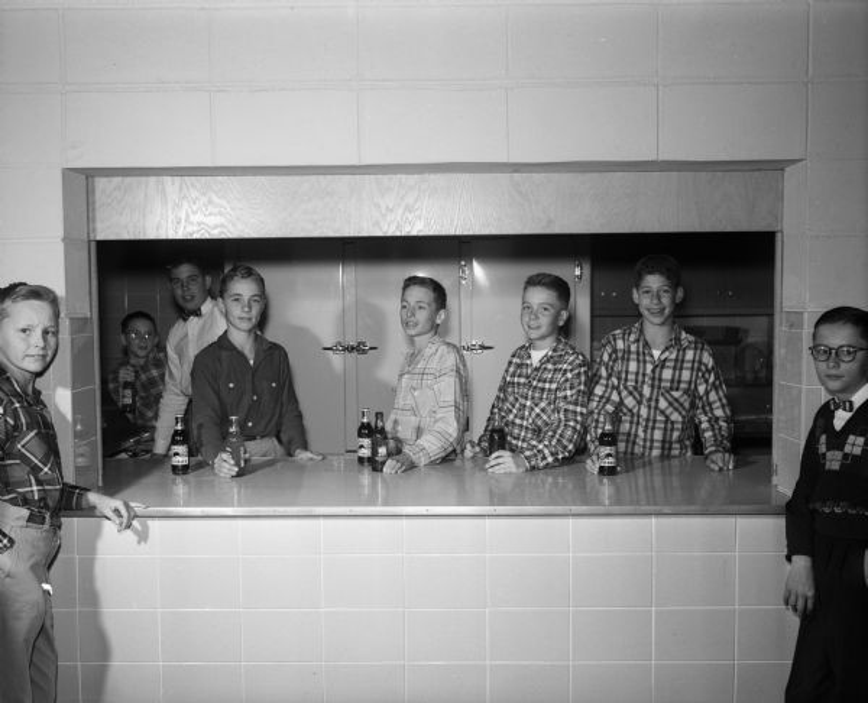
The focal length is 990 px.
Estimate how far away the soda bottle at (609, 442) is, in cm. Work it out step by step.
Edges: (607, 416), (607, 476)
Actual size: about 18.9 cm
Size in the image = 476 - 416 = 60 px
Depth = focal length * actual size / size in the image = 990 * 18.9 / 60 = 311.9 cm
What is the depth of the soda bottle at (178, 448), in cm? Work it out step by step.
Edges: (179, 415), (179, 475)
Actual size: about 19.6 cm
Size in the image = 475 - 415 = 60 px
Depth = focal length * actual size / size in the image = 990 * 19.6 / 60 = 323.4 cm
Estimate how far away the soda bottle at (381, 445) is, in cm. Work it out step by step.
Edges: (381, 411), (379, 471)
Actual size: about 20.2 cm
Size in the image = sqrt((381 - 379)^2 + (471 - 411)^2) = 60 px
Depth = focal length * actual size / size in the image = 990 * 20.2 / 60 = 333.3 cm
